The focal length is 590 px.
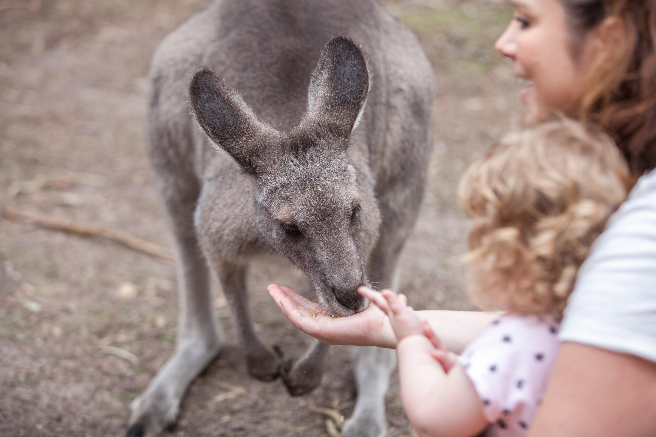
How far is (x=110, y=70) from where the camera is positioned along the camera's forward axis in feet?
21.9

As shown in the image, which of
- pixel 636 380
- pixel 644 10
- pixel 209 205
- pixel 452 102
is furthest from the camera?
pixel 452 102

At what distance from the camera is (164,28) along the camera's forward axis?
7562 millimetres

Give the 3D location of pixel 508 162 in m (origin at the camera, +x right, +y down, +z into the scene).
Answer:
(0.41, -0.13, 1.33)

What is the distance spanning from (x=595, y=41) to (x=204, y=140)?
1.80 meters

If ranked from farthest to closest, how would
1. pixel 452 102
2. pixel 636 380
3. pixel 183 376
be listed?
pixel 452 102
pixel 183 376
pixel 636 380

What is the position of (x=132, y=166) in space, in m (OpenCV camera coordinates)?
(-1.69, -0.46, 5.12)

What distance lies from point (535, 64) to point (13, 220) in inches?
151

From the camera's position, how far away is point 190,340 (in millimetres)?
3133

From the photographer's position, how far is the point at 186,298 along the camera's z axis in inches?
122

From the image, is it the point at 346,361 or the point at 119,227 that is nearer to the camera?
the point at 346,361

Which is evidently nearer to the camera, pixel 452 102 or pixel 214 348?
pixel 214 348

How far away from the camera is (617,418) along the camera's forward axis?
1.13 m

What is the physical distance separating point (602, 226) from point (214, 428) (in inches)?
79.9

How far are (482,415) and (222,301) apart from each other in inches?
107

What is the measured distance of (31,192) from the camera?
4500 millimetres

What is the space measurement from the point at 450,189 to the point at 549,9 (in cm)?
354

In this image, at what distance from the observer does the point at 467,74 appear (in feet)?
21.9

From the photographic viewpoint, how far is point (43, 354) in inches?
119

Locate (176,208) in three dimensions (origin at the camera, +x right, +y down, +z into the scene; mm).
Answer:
(-794, -50, 3100)

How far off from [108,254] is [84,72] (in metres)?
3.47

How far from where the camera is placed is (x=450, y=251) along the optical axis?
4.18 m

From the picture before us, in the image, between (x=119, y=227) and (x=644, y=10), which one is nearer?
(x=644, y=10)
